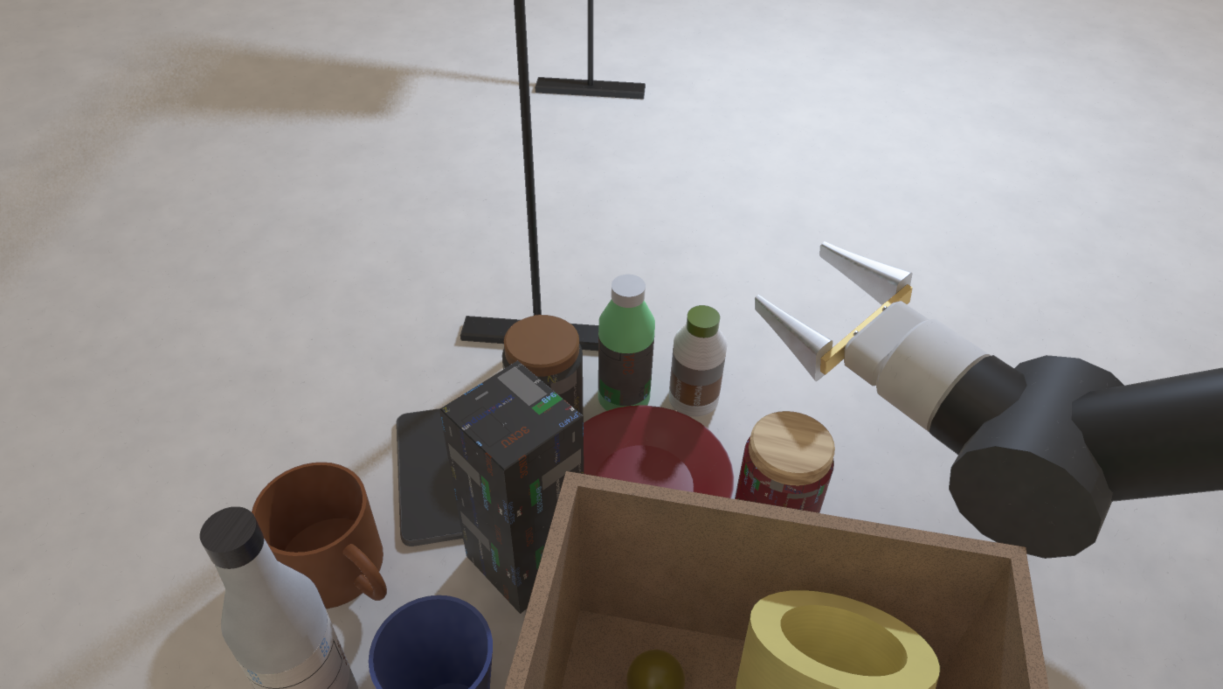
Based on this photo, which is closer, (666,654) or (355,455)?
(666,654)

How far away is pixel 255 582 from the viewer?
508mm

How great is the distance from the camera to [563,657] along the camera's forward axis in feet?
2.133

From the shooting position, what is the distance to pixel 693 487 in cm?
79.4

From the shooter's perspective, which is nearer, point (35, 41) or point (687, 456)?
point (687, 456)

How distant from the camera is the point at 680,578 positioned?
647 millimetres

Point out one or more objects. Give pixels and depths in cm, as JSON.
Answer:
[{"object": "jar", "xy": [787, 462], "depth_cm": 67.1}, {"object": "bottle", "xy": [272, 611], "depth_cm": 52.6}]

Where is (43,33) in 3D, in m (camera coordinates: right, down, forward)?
(-0.902, -0.493, 1.402)

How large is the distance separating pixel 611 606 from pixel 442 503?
0.181 meters

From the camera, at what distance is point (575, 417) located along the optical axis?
607 mm

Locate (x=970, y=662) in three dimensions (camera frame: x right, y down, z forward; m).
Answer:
(0.246, 0.218, 0.605)

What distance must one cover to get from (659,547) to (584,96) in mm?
840

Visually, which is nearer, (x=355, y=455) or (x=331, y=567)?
(x=331, y=567)

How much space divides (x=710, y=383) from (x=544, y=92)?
64.4 cm

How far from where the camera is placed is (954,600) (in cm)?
60.0

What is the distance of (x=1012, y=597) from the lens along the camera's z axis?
1.784ft

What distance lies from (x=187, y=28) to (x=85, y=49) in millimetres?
152

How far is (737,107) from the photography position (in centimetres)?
127.6
